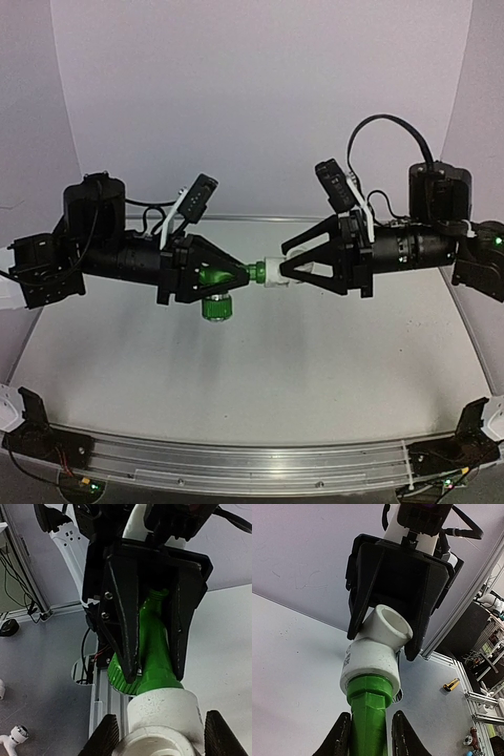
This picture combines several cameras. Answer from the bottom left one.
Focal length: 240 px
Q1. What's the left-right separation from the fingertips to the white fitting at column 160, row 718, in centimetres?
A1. left by 0.3 centimetres

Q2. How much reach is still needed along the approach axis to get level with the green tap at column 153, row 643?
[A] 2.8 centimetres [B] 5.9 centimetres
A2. [B] 5.9 centimetres

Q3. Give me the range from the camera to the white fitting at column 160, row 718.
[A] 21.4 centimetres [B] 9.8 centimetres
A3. [B] 9.8 centimetres

